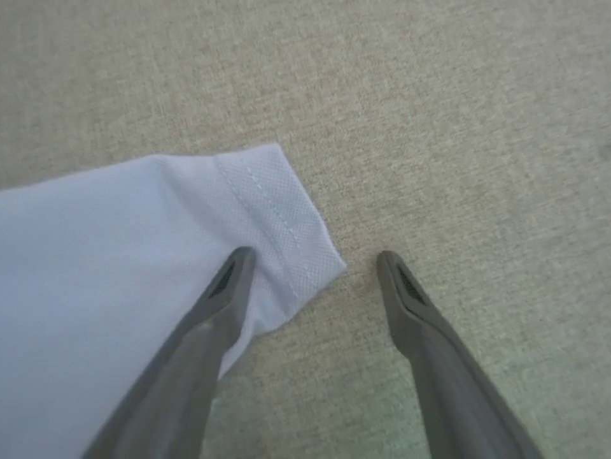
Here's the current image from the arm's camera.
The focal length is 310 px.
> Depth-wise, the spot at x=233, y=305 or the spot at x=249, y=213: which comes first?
the spot at x=233, y=305
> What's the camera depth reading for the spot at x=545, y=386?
9.8 centimetres
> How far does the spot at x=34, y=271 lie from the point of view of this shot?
10.6 centimetres
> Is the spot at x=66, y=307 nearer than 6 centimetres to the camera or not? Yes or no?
no
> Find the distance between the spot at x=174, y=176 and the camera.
10.8 centimetres
